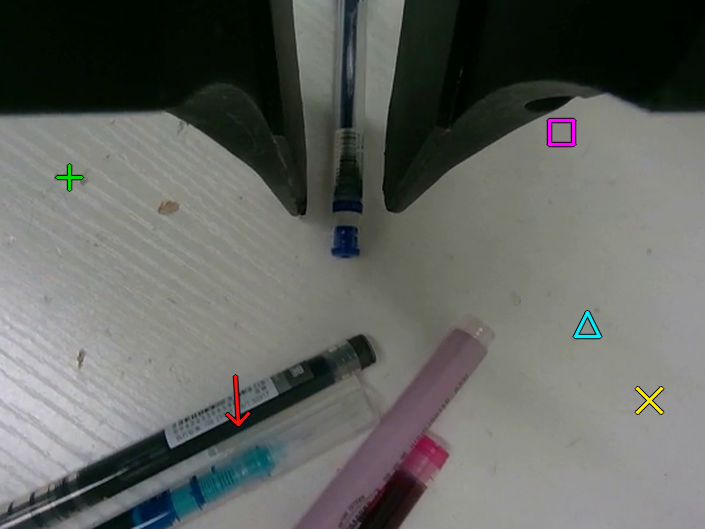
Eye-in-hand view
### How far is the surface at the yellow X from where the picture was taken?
16.1 cm

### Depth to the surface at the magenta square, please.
17.2 cm

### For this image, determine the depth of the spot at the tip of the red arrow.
13.1 cm

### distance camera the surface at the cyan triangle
16.1 cm

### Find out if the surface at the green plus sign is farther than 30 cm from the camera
No

